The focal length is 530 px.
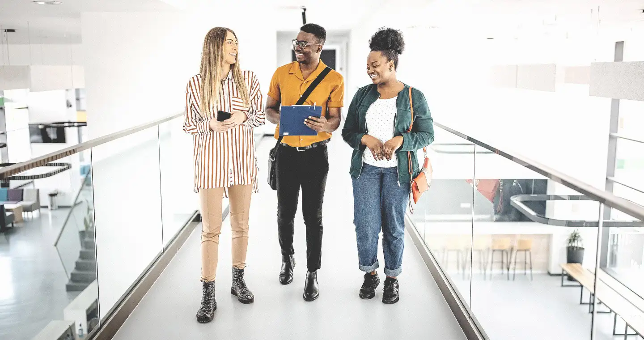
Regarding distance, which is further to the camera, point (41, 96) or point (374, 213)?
point (41, 96)

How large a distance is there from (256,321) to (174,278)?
81cm

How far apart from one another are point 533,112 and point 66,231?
15345 mm

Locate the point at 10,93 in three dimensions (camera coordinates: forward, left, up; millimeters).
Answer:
(21062, 12294, 3023)

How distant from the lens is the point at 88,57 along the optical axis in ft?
20.1

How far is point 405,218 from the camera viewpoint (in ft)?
15.1

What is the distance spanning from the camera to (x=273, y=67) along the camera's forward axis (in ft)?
40.5

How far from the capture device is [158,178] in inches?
146

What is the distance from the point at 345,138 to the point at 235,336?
3.64 ft

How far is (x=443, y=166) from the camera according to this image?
437 cm

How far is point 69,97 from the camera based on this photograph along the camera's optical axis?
23.2 m

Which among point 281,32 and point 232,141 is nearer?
point 232,141

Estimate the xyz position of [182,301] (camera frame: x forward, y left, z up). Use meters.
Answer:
(2.91, 0.76, -0.72)

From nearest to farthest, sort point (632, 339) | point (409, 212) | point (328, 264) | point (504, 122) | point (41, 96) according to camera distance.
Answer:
point (328, 264)
point (409, 212)
point (632, 339)
point (504, 122)
point (41, 96)

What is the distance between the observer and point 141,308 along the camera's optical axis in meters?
2.83

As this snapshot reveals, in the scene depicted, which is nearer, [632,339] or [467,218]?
[467,218]

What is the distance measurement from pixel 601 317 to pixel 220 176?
1709 mm

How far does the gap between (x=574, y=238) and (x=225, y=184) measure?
5.44 ft

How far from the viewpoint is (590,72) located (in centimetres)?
625

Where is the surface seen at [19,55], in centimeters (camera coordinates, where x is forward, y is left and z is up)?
(1497, 849, 321)

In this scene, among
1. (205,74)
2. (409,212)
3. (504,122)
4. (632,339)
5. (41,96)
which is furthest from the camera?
(41,96)

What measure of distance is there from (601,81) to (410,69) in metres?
5.78

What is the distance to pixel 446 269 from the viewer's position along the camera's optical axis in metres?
3.20
